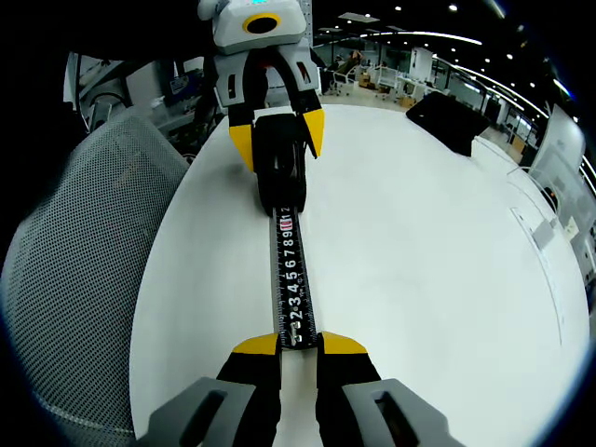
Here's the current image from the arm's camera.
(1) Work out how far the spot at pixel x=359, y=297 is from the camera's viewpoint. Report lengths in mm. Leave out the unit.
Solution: 143
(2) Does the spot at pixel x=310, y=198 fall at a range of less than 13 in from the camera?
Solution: Yes
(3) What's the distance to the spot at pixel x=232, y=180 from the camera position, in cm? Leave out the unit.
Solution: 24.5
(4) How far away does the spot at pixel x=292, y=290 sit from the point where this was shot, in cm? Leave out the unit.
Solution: 13.5
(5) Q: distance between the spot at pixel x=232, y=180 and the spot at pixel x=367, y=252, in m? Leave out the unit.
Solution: 0.191
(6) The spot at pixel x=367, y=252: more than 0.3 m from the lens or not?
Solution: No
